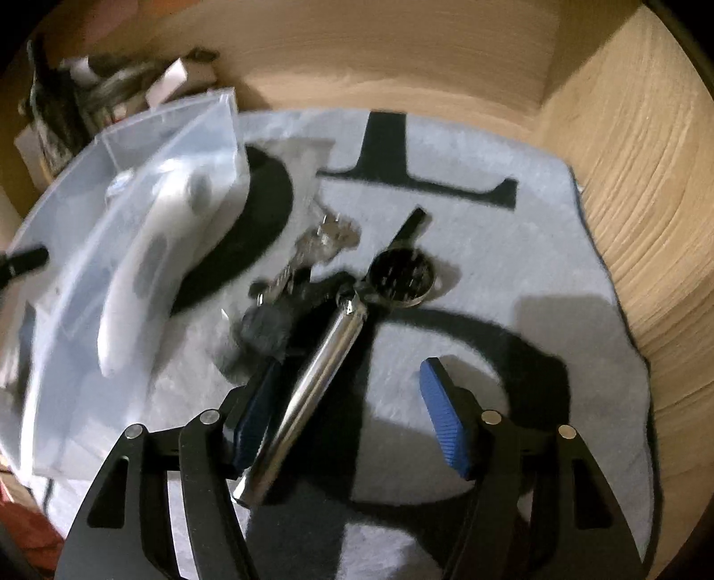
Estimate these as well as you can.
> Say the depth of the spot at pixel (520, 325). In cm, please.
13.5 cm
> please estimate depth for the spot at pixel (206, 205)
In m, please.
0.167 m
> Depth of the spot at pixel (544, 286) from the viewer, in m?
0.150 m
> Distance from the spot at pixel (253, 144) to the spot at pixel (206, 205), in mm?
107 mm
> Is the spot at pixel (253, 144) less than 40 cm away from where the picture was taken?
yes
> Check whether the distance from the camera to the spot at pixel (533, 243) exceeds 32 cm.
no
